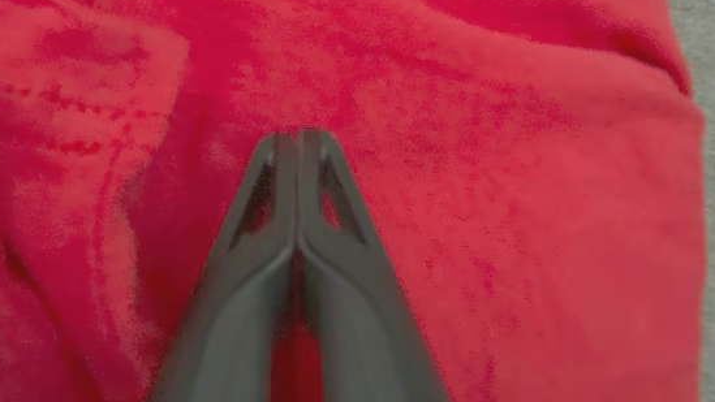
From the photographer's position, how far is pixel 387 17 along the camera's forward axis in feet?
0.395

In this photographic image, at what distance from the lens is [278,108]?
0.125 metres

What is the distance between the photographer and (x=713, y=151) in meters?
0.151

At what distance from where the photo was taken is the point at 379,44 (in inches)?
4.86

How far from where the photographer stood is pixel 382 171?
0.125m

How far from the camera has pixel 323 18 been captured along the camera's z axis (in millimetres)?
121
